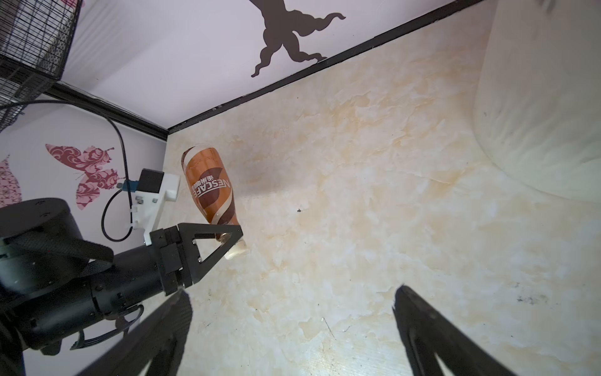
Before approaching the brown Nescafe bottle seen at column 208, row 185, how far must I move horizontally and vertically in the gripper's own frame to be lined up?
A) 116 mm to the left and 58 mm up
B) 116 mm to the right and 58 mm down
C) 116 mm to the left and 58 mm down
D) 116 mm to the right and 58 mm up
C
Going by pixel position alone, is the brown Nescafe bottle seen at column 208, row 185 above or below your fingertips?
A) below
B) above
B
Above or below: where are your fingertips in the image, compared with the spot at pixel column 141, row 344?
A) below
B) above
B
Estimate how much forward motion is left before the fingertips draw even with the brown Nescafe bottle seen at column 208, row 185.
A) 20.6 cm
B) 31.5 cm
A
